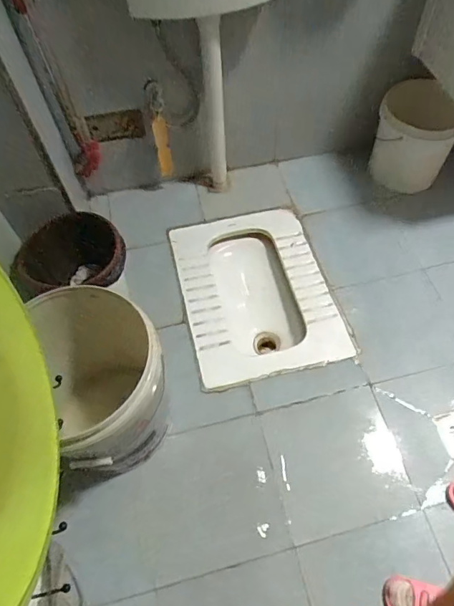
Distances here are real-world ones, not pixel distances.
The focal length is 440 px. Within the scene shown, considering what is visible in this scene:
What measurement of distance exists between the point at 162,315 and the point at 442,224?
3.072 ft

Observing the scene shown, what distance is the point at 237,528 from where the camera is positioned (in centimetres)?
100.0

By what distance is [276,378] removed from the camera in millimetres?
1170

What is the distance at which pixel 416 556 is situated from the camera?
0.951 m

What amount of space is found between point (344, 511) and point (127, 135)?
1160 millimetres

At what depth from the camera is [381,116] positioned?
4.136 feet

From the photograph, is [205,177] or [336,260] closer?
[336,260]

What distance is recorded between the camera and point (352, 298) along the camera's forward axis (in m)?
1.316

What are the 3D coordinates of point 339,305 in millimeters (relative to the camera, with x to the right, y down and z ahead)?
(331, 7, 1283)

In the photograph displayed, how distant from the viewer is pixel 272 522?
1.003 m

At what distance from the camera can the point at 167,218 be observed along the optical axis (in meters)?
1.448

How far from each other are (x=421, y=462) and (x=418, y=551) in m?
0.193

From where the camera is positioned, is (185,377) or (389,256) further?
(389,256)

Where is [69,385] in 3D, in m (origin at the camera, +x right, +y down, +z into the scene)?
(-0.376, 0.197, 1.081)

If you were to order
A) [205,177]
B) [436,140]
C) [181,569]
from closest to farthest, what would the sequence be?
[181,569]
[436,140]
[205,177]

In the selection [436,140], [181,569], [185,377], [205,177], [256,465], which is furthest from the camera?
[205,177]

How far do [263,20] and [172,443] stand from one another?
1.047 m

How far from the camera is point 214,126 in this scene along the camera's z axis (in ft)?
4.364

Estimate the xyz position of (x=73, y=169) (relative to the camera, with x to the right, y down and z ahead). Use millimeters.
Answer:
(-469, -410, 1364)

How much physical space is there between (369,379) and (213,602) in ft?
2.046

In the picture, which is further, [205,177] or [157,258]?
[205,177]

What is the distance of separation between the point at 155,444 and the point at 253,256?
2.080 ft

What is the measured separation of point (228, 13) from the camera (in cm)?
98.6
